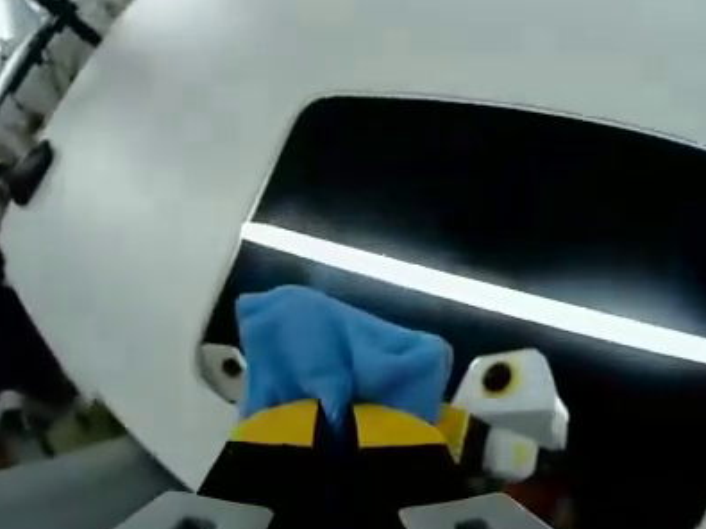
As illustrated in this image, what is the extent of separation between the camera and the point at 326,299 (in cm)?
13.6

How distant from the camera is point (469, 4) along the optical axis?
7.13 inches

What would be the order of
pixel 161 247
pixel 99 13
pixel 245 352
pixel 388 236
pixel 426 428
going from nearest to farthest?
pixel 426 428 → pixel 245 352 → pixel 388 236 → pixel 161 247 → pixel 99 13

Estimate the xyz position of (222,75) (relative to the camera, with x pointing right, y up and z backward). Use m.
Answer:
(-0.096, 0.140, -0.244)

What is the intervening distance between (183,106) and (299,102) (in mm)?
116

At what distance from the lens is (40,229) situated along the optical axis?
0.31 metres

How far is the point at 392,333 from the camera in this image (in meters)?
0.12

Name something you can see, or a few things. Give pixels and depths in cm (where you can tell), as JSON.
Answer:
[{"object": "cloth", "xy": [324, 352], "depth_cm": 12.0}, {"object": "mirror", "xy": [529, 218]}]

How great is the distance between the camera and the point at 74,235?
0.27m

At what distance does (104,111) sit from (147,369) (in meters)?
0.31

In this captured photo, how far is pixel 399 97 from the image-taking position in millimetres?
172

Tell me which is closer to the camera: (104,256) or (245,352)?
(245,352)

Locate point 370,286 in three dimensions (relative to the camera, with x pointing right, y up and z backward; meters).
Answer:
(0.007, -0.009, -0.149)

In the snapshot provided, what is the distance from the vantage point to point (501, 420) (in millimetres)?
112

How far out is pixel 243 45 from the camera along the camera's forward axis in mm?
249

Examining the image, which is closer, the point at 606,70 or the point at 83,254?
the point at 606,70

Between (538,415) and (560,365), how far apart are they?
0.02 meters

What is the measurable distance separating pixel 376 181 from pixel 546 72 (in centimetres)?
10.4
